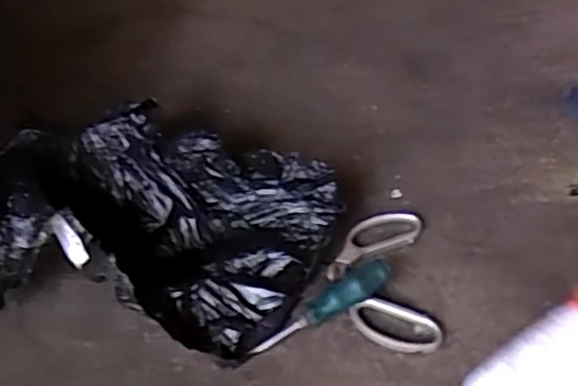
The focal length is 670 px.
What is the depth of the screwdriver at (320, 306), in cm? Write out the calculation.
Edges: (251, 350), (390, 270)
Physical size across the view ≈ 15.5 cm
Size in the image = √((390 - 251)² + (350 - 270)²) = 160 px
Distance from the camera = focal length · physical size / size in the image = 670 · 15.5 / 160 = 64.9 cm
